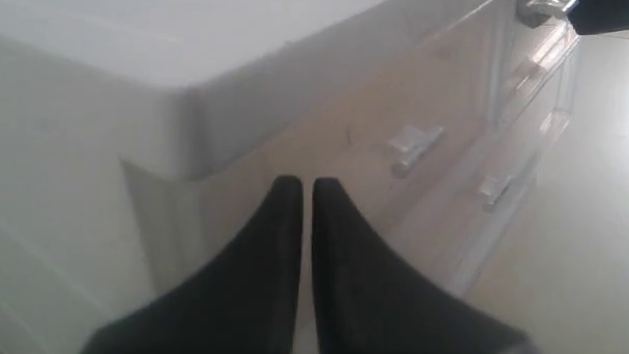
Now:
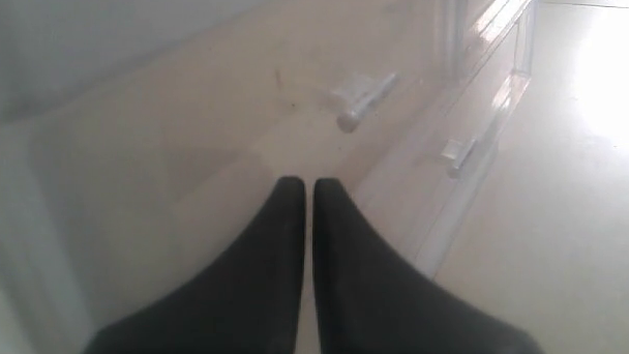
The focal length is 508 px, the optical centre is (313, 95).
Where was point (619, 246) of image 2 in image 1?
out of view
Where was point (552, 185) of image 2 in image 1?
[590, 223]
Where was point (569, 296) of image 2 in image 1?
[597, 331]
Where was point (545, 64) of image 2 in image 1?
[593, 100]
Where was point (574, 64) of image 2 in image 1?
[622, 102]
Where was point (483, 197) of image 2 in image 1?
[520, 229]
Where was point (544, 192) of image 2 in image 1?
[581, 228]
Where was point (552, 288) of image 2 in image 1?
[581, 322]
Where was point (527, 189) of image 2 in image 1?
[564, 225]
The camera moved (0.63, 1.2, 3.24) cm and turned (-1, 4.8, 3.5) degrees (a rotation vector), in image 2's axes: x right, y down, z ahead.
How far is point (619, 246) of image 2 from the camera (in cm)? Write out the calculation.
Same point in image 1: out of view, so can't triangulate
Estimated depth ≈ 34.0 cm
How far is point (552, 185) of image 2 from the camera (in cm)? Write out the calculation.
Same point in image 1: (590, 223)
Lens distortion: small
Without the rotation = (590, 223) rotated by (1, -4.8, -3.5) degrees = (543, 194)
Disparity in x = 543 - 552 = -9 px, too small to triangulate
Estimated depth ≈ 40.2 cm
